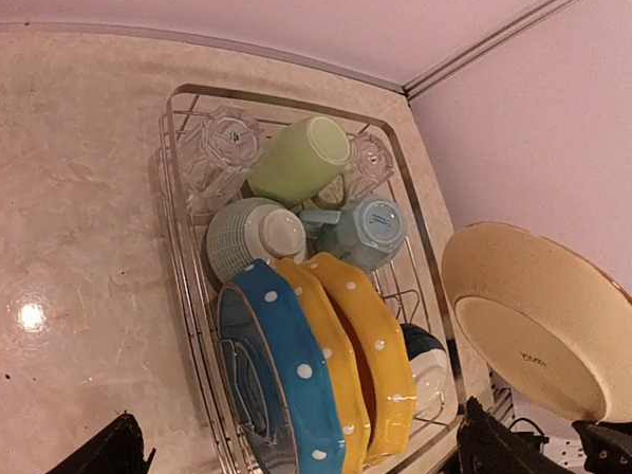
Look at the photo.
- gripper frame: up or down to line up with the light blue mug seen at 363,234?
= down
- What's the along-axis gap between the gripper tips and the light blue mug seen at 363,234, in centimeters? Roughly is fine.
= 27
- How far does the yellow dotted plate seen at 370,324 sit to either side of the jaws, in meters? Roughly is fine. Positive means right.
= 0.05
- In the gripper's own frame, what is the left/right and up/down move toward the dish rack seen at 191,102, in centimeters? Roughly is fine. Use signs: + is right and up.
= (-9, 7)
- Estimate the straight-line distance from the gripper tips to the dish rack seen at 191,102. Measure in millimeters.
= 291
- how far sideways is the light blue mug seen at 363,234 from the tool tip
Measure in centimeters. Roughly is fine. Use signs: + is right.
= 7
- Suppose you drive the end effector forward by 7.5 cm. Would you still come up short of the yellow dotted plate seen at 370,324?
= Yes
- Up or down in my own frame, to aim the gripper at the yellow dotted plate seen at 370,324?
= down
